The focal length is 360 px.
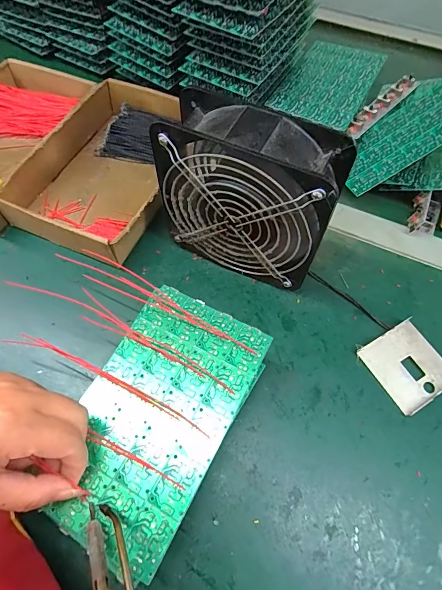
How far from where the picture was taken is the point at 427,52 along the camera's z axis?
620 mm

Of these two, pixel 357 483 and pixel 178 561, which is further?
pixel 357 483

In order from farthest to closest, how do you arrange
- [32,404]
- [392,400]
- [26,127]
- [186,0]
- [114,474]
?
1. [26,127]
2. [186,0]
3. [392,400]
4. [114,474]
5. [32,404]

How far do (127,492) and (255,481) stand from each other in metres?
0.106

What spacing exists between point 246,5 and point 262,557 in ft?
1.686

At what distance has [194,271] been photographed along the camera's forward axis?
14.89 inches

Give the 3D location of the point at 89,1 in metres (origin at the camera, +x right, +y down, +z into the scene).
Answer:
(-0.180, -0.400, 0.487)

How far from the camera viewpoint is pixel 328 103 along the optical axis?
44.5cm

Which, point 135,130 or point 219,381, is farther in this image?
point 135,130

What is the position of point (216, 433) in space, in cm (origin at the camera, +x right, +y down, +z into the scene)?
(-0.3, 9.7, 25.1)

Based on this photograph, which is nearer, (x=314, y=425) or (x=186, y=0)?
(x=314, y=425)

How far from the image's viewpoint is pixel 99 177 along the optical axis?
43.9cm

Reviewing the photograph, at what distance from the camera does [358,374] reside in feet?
1.077

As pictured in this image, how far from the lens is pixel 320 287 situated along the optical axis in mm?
372

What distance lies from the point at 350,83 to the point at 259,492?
494 mm

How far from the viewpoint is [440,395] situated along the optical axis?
320mm

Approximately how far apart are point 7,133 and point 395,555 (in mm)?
613

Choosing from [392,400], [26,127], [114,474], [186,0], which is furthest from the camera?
[26,127]

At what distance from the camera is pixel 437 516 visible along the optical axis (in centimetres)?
27.7

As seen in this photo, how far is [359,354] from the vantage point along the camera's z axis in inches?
13.21

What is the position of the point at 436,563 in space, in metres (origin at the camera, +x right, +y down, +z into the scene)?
(0.160, 0.199, 0.264)

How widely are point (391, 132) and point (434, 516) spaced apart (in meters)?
0.399

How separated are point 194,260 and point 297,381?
0.540 ft
